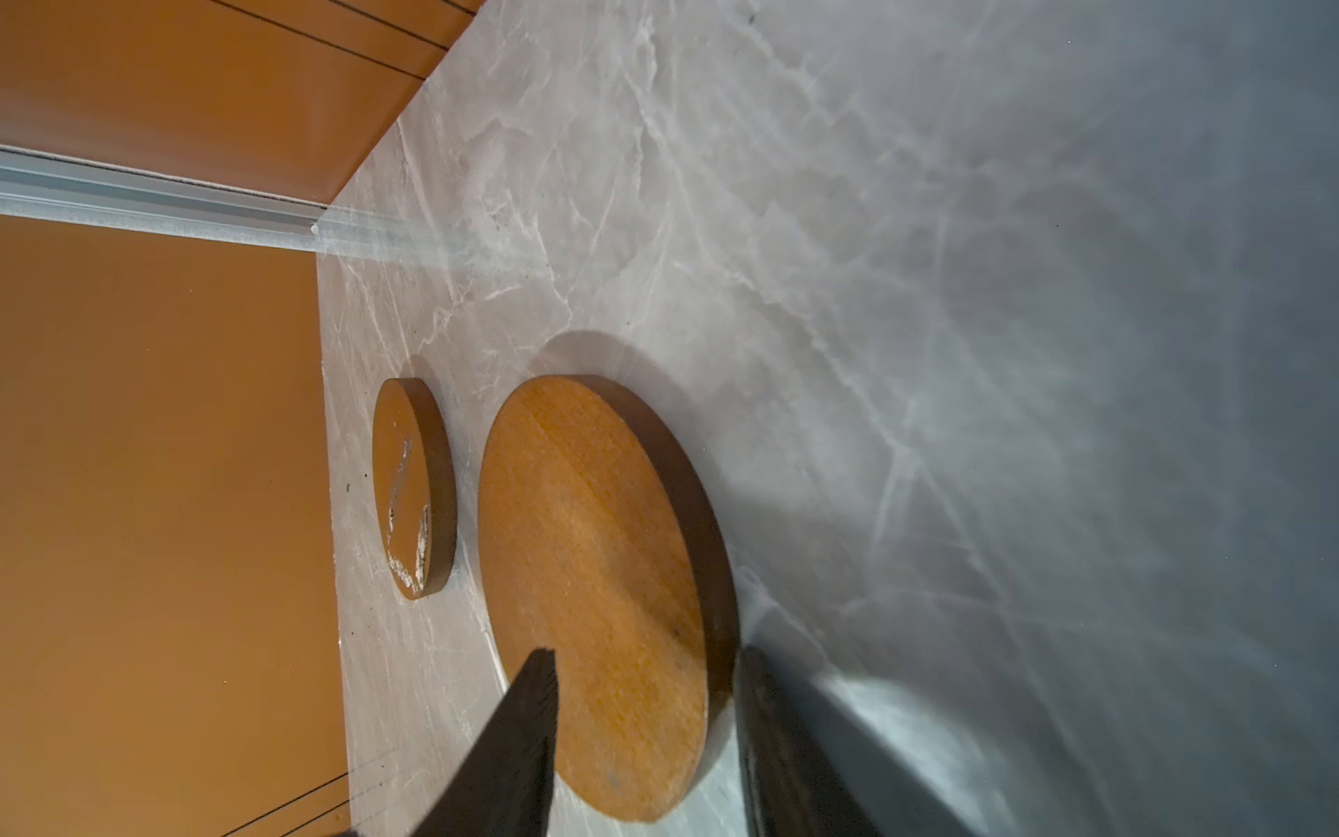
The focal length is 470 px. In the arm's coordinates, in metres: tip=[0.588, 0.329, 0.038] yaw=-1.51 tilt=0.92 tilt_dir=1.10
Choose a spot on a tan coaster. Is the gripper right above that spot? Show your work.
Tan coaster: pixel (411, 448)
Going straight down, the gripper lands at: (671, 661)
Error right in the picture: about -0.175 m
Error up in the picture: about 0.025 m
Picture right, in the arm's axes = (cos(yaw), sin(yaw)) = (cos(-1.51), sin(-1.51)) = (0.061, -0.998)
Picture up, in the arm's axes = (-sin(yaw), cos(yaw)) = (0.998, 0.061)
Move = error right * picture right + error up * picture up = -0.175 * (0.061, -0.998) + 0.025 * (0.998, 0.061) = (0.014, 0.176) m
New position = tip + move = (0.588, 0.329) + (0.014, 0.176) = (0.602, 0.505) m
Length of the move = sqrt(0.014^2 + 0.176^2) = 0.177 m
Lined up (within 0.02 m)? 0.177 >= 0.02, so no
